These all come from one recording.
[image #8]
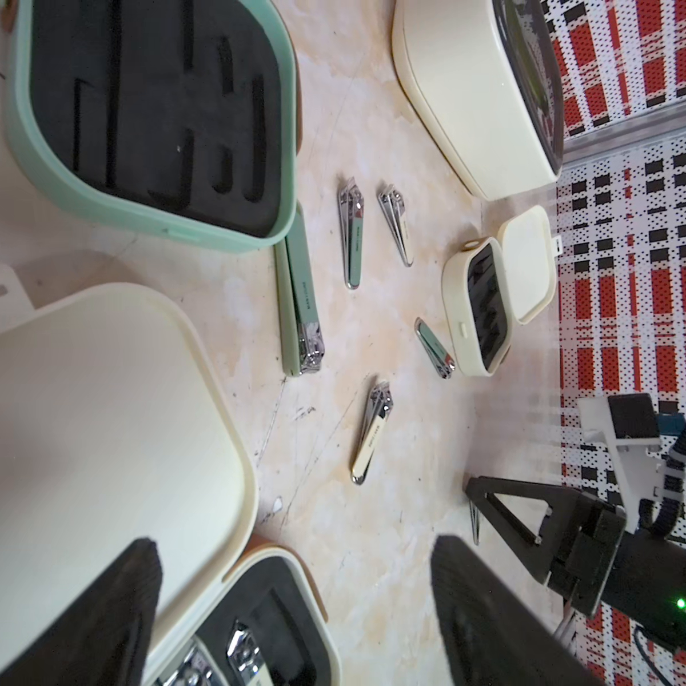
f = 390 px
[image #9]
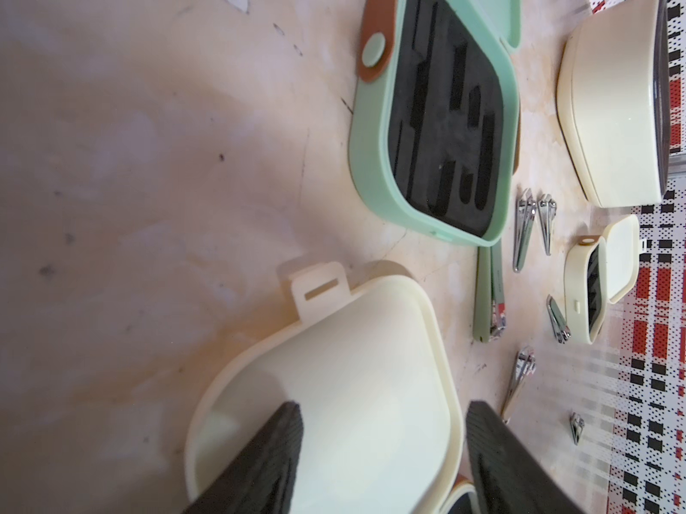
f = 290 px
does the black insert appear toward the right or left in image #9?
right
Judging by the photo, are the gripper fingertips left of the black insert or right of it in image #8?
right
